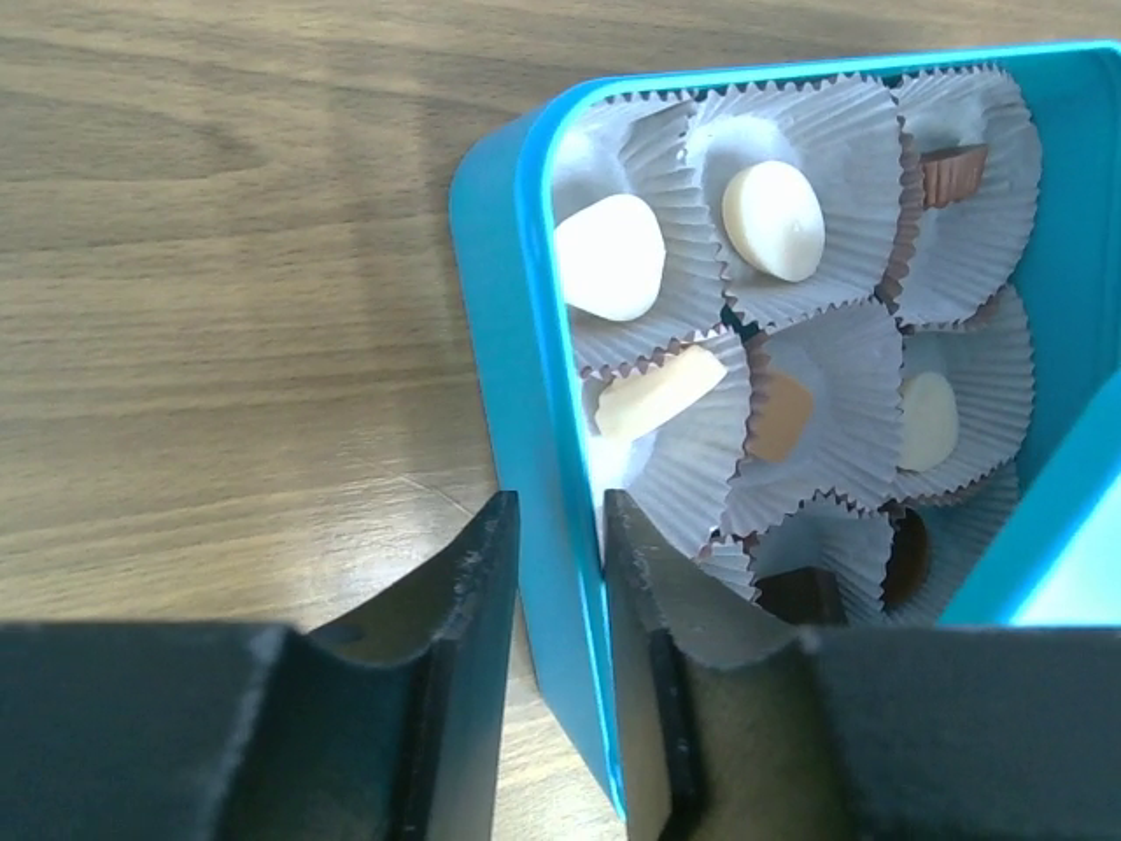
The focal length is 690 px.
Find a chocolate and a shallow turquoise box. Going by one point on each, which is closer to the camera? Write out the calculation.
Chocolate: at (951, 170), depth ≈ 19.6 cm
Shallow turquoise box: at (535, 430), depth ≈ 14.5 cm
Comparison: 14.5 < 19.6
Closer to the camera: shallow turquoise box
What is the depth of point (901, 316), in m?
0.210
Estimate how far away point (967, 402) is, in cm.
23.2
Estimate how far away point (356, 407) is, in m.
0.176
